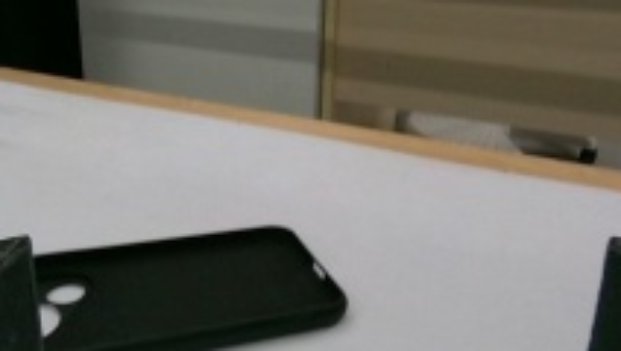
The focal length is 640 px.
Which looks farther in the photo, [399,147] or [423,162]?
[399,147]

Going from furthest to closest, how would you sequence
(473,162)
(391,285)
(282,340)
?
(473,162) → (391,285) → (282,340)

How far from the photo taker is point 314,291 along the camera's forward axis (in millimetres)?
285

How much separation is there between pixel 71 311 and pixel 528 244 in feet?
0.747

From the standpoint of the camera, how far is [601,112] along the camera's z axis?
1.377 meters

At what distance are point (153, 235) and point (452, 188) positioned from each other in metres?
0.185

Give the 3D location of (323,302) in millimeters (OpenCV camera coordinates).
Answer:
(5, 55, 274)

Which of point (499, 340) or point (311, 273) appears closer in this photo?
point (499, 340)

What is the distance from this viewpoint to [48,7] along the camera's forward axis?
1.534m

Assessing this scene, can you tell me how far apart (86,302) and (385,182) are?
0.670 ft

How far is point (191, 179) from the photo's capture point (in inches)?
15.81

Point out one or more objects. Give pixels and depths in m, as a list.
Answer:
- phone case (177,299): 0.274 m

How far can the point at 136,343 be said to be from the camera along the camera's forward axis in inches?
9.22

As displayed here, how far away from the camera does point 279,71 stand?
5.310 feet

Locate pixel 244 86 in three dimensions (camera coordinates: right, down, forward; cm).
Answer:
(-17.4, -23.0, 167.4)

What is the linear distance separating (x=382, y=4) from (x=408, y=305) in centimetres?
128.7

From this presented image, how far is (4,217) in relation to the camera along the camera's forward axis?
344mm

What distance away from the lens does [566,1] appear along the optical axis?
1331 mm
